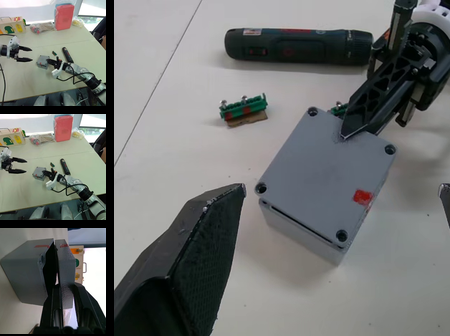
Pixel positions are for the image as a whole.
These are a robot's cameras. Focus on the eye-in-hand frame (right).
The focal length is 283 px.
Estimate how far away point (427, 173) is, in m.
0.268
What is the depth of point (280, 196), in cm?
18.0
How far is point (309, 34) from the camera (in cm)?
31.4
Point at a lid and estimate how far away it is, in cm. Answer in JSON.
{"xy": [322, 168], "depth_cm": 18.7}
